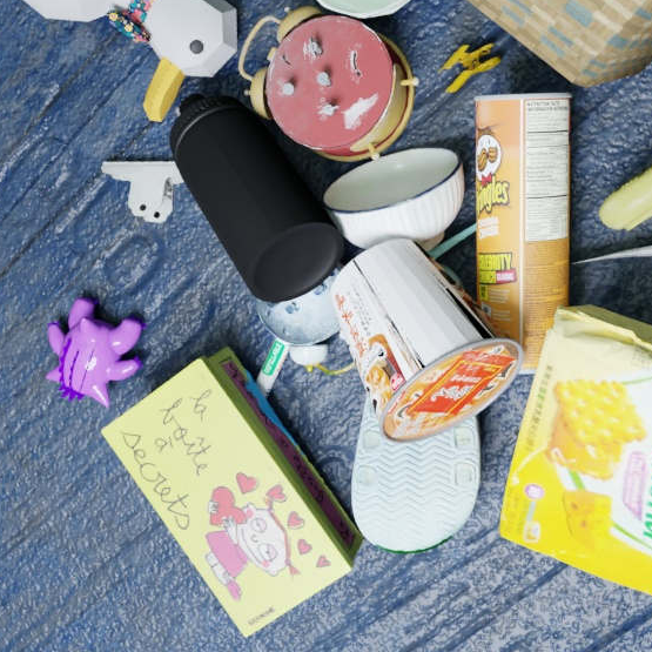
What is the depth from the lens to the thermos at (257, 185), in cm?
91.2
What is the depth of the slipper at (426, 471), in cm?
90.9
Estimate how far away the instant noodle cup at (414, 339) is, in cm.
83.5
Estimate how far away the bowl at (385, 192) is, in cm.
89.4
